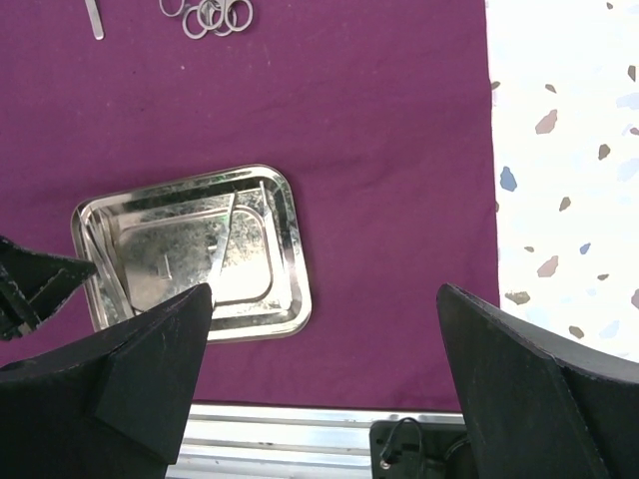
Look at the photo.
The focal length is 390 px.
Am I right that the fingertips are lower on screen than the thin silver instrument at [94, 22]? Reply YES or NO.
YES

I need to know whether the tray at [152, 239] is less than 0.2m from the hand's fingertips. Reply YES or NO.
NO

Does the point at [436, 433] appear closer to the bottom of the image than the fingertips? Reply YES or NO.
YES

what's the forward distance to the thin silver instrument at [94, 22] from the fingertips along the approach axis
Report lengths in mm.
328mm

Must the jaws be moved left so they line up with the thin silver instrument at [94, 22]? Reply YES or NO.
YES

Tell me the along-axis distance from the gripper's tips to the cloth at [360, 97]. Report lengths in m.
0.235m

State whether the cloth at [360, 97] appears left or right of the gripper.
Right

